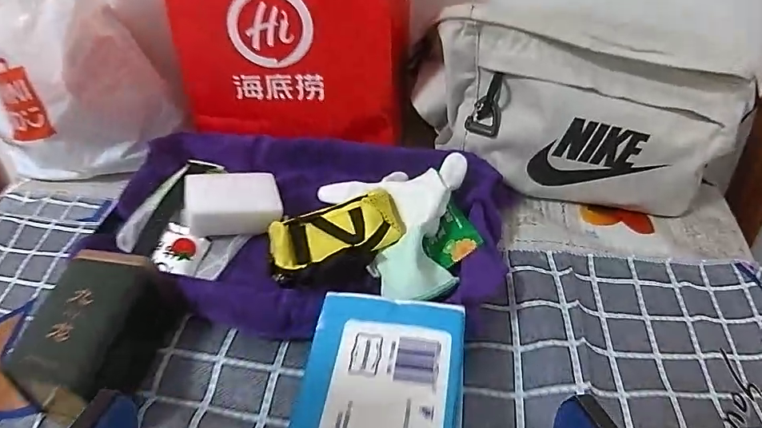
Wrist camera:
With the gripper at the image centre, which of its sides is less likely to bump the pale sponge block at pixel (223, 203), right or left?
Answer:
Right
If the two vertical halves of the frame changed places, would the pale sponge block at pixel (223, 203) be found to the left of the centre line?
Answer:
No
